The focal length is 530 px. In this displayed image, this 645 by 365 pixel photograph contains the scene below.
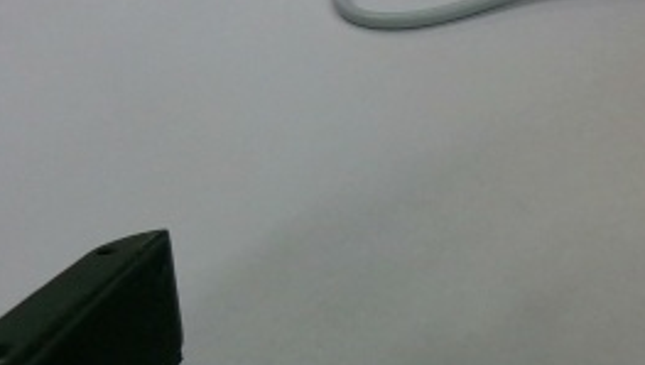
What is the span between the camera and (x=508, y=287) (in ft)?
0.55

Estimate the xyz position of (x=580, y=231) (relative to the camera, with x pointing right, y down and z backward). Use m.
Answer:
(0.089, 0.017, -0.173)

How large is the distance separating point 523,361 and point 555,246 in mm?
42

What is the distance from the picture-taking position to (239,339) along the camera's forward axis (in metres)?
0.18

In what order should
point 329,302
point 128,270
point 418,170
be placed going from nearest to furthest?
1. point 128,270
2. point 329,302
3. point 418,170

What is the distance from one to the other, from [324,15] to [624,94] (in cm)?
14.6

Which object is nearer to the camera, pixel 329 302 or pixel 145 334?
pixel 145 334

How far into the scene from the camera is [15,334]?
66 millimetres

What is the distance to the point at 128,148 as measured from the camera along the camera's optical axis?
0.25m

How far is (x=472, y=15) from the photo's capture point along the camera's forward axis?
24.7 centimetres

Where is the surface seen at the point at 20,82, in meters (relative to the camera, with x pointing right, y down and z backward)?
(-0.157, -0.052, -0.303)

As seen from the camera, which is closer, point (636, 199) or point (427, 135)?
point (636, 199)

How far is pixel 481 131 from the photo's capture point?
20.8 centimetres

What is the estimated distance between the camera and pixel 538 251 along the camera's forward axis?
173 mm

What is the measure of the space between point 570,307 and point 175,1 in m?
0.26

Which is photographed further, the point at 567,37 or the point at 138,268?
the point at 567,37

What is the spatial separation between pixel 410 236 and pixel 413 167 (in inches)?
1.21

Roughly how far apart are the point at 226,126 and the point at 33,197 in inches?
3.58

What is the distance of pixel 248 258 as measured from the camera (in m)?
0.20

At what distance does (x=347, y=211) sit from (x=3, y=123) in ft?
0.63

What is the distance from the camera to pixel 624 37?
0.22 m

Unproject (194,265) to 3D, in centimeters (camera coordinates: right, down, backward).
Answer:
(-4.7, 3.2, -20.8)

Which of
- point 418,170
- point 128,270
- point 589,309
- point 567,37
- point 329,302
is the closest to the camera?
point 128,270
